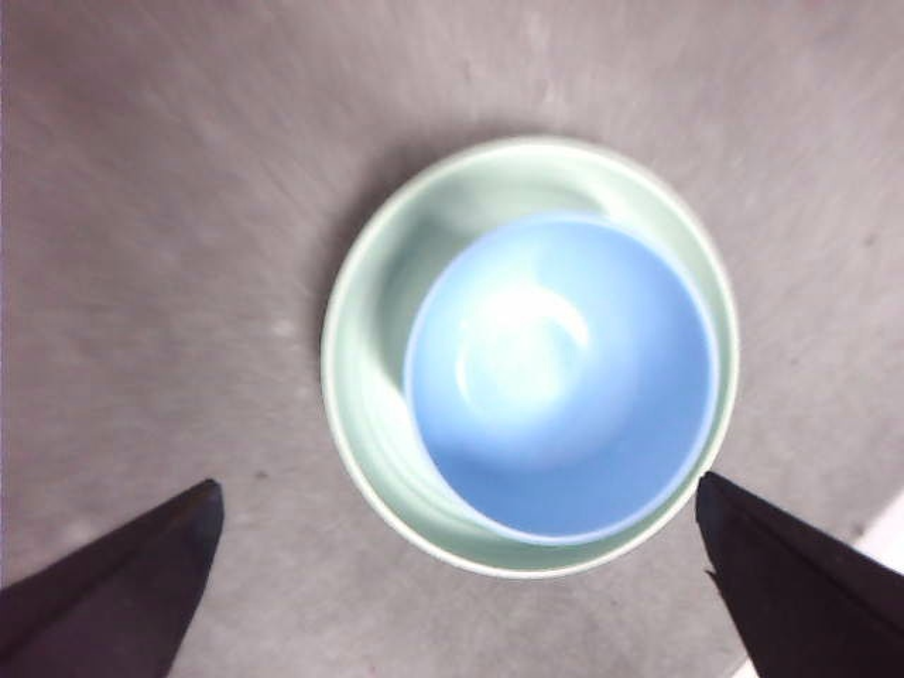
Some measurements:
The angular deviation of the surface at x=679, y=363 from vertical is 34°.
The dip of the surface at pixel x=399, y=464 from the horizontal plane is 21°.
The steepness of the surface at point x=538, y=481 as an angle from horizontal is 66°.
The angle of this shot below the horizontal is 79°.
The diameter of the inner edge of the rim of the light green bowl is 19.3 cm.
